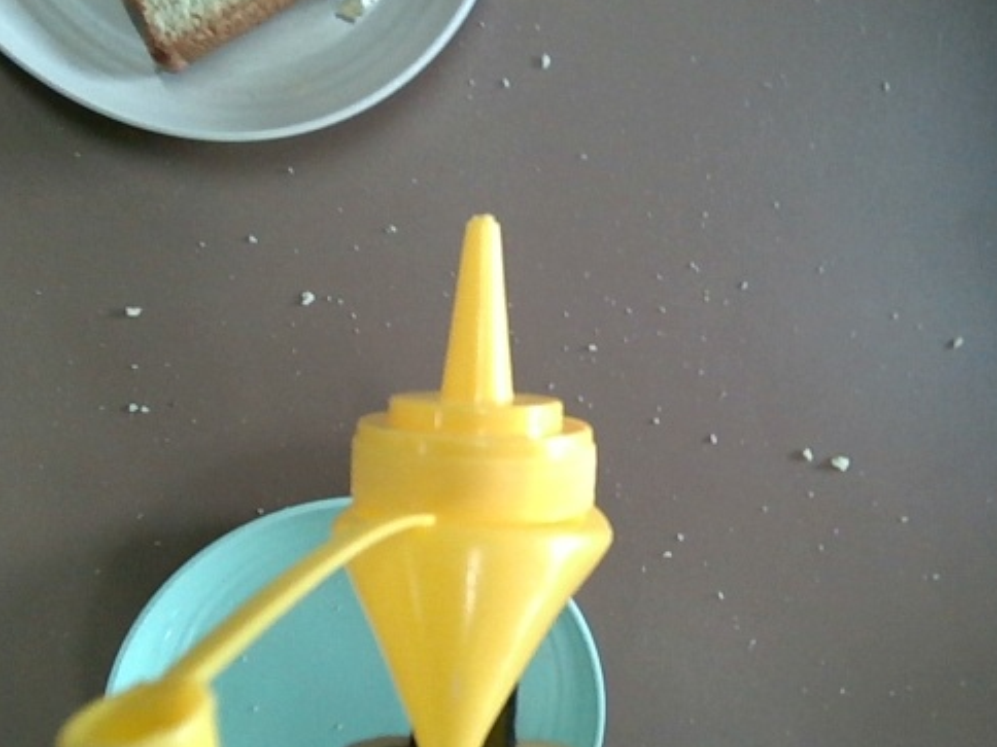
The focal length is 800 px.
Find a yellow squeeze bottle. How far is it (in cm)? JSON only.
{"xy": [464, 593], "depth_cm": 11.4}
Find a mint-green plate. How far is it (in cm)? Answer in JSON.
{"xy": [312, 694], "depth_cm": 33.3}
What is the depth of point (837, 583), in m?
0.378
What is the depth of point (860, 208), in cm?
34.7
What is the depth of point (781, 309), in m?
0.348
